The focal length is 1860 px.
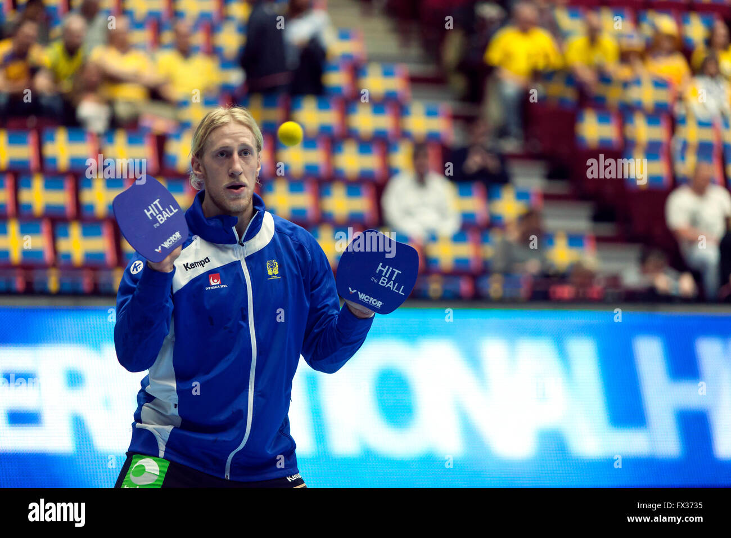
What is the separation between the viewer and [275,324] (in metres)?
5.93

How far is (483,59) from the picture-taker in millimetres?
17719

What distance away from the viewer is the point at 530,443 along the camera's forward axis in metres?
10.4

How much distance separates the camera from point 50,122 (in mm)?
14680

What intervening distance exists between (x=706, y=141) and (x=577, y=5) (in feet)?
7.68

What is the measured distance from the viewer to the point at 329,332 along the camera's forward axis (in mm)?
6109

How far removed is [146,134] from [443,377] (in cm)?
525

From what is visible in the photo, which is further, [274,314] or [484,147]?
[484,147]

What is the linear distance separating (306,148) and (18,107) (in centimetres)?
243

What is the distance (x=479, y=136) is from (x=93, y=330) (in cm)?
642

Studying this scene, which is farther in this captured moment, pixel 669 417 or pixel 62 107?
pixel 62 107

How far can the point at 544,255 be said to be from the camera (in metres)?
14.2

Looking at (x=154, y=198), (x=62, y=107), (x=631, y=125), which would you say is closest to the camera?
(x=154, y=198)

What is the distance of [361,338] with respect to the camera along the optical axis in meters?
6.10

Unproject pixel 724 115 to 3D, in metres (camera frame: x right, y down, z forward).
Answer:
(3.41, -1.46, 17.69)

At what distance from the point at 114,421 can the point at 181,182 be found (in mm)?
5170

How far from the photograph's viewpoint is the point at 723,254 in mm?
14977

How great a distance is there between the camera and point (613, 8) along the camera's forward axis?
19094 mm

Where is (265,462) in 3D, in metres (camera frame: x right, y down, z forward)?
(-0.32, 0.62, 5.94)

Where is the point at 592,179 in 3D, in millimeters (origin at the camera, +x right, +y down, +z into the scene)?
(2106, -832, 17266)

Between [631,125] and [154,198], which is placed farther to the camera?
[631,125]

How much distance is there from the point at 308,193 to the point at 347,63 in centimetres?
295

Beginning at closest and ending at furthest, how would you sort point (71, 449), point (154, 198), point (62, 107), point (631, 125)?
1. point (154, 198)
2. point (71, 449)
3. point (62, 107)
4. point (631, 125)
